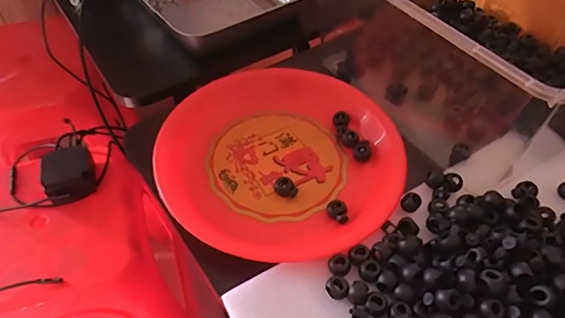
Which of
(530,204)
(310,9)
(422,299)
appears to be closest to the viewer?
(422,299)

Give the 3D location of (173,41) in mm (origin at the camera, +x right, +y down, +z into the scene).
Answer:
(-141, -152, 554)

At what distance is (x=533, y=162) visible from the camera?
411 millimetres

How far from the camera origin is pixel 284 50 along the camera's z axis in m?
0.563

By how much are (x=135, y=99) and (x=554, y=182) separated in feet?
1.437

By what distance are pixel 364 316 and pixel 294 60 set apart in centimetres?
33.1

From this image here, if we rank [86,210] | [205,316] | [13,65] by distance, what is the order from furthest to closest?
[205,316], [13,65], [86,210]

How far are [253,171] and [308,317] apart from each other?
0.151 metres

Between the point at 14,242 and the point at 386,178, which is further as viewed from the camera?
the point at 14,242

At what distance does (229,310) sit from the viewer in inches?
12.77

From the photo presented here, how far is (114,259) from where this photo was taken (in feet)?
2.093

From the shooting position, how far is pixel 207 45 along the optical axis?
513mm

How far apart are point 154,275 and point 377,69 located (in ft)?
1.766

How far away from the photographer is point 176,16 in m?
0.621

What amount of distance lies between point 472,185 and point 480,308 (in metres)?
0.126

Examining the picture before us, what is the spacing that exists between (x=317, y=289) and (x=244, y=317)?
60 mm

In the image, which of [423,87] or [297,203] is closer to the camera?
[297,203]

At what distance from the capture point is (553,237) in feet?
1.091

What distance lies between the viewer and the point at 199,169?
408mm

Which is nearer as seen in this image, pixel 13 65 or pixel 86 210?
pixel 86 210

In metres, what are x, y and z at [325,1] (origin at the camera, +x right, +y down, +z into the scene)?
(0.057, -0.210, 0.574)

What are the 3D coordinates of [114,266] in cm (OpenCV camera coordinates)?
(-25.0, 16.0, 63.4)

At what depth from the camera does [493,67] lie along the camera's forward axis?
0.293 meters
